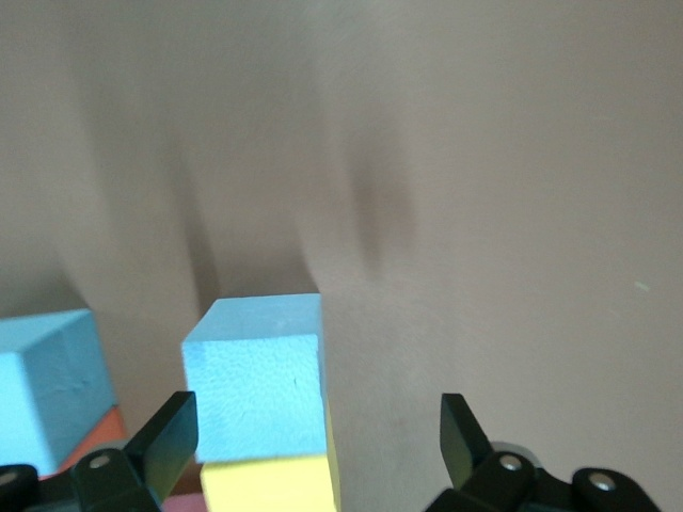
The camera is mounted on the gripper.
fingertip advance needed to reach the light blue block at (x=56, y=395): 0.032 m.
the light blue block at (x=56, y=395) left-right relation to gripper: Left.
